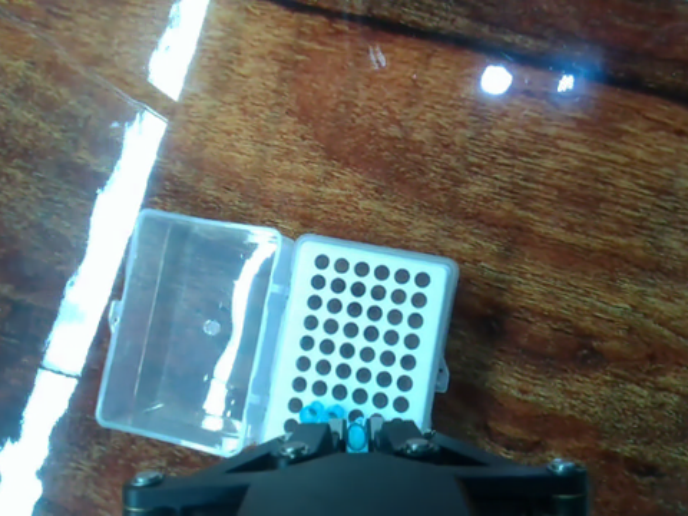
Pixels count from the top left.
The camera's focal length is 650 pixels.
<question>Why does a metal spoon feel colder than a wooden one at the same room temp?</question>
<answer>Metal conducts heat away from your hand faster than wood does.</answer>
<question>What's the distance to point column 665, row 340 from the camera position? Measure in centimetres.</question>
<answer>36.5</answer>
<question>Guess how far the bold-hole rack at column 364, row 337 is from the lens. Measure in centimetres.</question>
<answer>32.7</answer>
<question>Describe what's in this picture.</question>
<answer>A dark gripper reaches over an open clear plastic box with a white panel full of round holes, sitting on a glossy wood-grain surface.</answer>
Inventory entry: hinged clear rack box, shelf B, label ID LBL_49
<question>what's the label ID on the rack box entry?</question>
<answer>LBL_49</answer>
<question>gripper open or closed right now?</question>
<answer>Nearly closed, around a small blue object</answer>
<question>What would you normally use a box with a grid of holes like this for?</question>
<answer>It keeps small items such as tubes or pipette tips upright and sorted.</answer>
